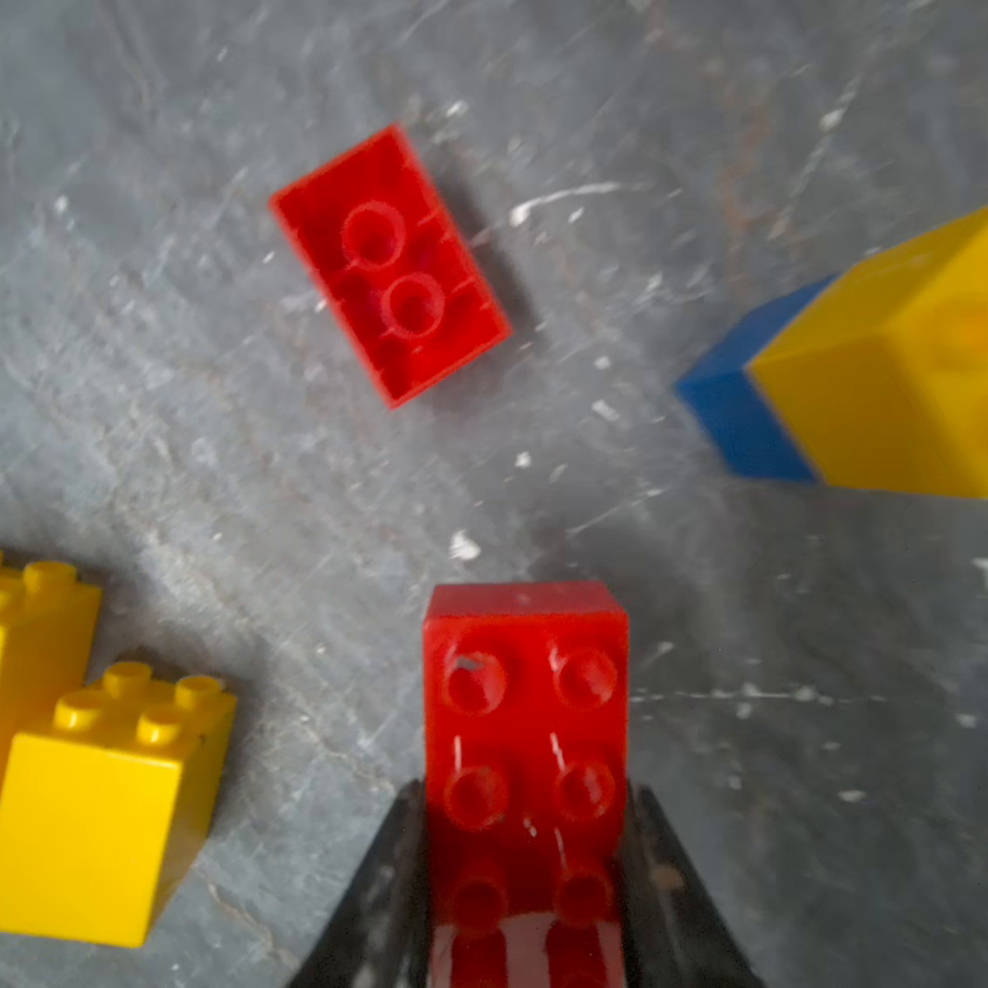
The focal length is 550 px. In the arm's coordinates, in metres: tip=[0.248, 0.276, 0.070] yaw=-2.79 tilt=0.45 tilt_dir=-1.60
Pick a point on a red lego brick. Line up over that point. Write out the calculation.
Red lego brick: pixel (364, 217)
Spot straight below the gripper: (539, 810)
Error right in the picture: about -0.033 m
Error up in the picture: about 0.106 m
Picture right, in the arm's axes = (cos(yaw), sin(yaw)) = (cos(-2.79), sin(-2.79)) = (-0.939, -0.344)
Picture up, in the arm's axes = (-sin(yaw), cos(yaw)) = (0.344, -0.939)
Move = error right * picture right + error up * picture up = -0.033 * (-0.939, -0.344) + 0.106 * (0.344, -0.939) = (0.067, -0.088) m
New position = tip + move = (0.248, 0.276) + (0.067, -0.088) = (0.315, 0.188) m
Distance to move = sqrt(0.067^2 + (-0.088)^2) = 0.111 m
Already lined up (within 0.02 m)? 0.111 >= 0.02, so no
